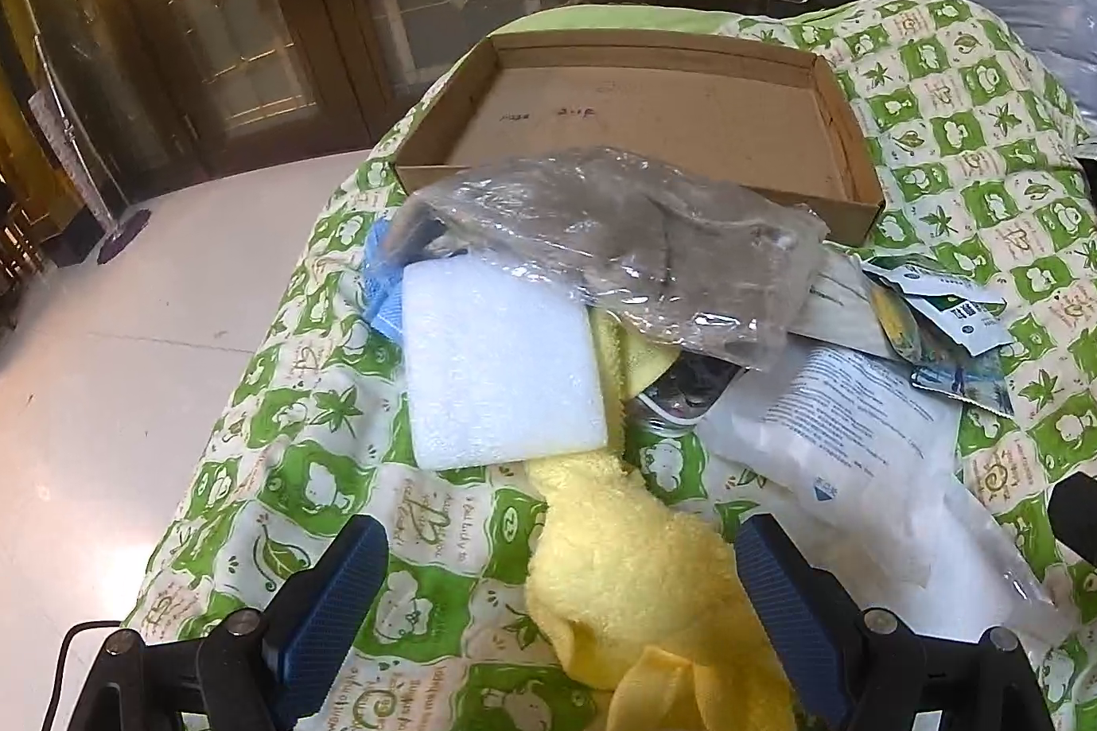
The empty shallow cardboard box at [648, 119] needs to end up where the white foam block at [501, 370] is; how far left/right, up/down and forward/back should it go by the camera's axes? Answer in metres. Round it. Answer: left 0.08 m / down 0.19 m / back 0.14 m
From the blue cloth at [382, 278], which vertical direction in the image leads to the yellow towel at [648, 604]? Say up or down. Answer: down
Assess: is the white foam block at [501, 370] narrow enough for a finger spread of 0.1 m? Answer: yep
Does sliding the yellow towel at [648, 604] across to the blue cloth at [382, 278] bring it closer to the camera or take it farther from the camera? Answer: farther
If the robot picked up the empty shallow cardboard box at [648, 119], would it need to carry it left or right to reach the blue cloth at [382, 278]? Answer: left
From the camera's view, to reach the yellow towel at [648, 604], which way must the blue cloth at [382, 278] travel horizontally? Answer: right
